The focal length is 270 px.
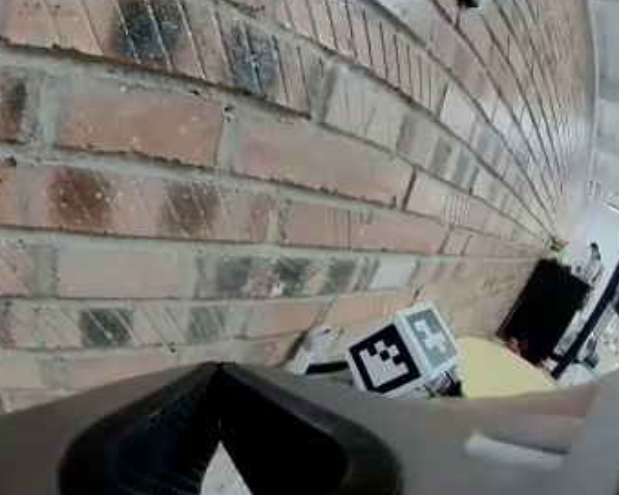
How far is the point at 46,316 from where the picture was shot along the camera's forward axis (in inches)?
6.02

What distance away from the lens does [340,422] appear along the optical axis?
0.069m

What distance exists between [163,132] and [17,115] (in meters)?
0.096

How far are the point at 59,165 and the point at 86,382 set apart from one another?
0.728 ft

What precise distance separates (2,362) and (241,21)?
0.352 meters

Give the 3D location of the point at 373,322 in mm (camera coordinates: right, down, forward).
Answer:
(111, 126, 478)

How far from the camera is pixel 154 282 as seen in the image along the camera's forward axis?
0.203 m

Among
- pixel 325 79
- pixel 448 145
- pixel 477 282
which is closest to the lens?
pixel 325 79

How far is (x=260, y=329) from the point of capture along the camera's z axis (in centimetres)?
31.2

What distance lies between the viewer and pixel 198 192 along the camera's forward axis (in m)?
0.192

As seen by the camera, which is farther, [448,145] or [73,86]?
[448,145]

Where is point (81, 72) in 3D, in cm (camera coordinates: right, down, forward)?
(-12.7, -10.7, 10.7)

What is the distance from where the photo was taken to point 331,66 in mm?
213

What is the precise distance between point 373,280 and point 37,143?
40.7cm

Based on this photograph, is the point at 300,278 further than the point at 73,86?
Yes

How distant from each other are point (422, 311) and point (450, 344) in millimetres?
41

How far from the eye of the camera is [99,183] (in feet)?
0.470

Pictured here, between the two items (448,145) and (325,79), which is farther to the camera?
(448,145)

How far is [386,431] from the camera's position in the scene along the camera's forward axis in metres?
0.066

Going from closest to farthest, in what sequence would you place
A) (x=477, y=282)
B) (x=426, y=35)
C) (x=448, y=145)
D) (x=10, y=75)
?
(x=10, y=75)
(x=426, y=35)
(x=448, y=145)
(x=477, y=282)

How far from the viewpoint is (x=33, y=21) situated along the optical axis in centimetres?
7.4

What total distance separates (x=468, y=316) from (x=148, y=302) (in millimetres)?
1035

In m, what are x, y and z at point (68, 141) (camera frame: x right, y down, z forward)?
(-0.144, -0.067, 0.119)
